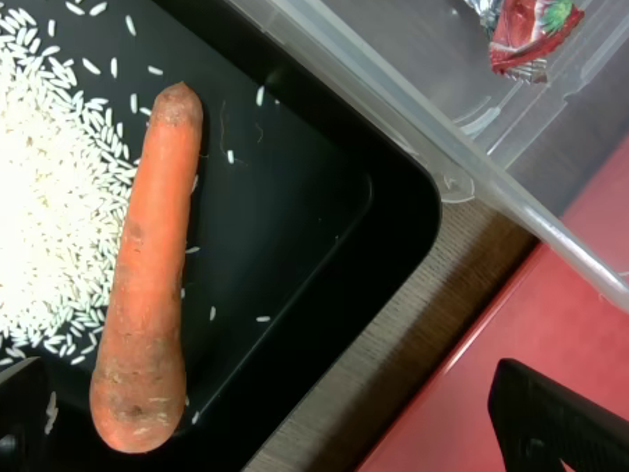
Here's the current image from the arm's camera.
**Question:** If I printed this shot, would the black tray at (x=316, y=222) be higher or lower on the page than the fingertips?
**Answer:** In the shot, the black tray at (x=316, y=222) appears higher than the fingertips.

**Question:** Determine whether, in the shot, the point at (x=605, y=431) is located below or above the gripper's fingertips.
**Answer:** In the shot, the point at (x=605, y=431) is below the gripper's fingertips.

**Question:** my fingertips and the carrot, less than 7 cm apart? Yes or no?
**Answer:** No.

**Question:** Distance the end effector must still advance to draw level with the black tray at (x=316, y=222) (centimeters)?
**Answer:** The black tray is 10.7 cm ahead.

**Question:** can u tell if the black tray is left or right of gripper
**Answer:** Pretty sure it's right.

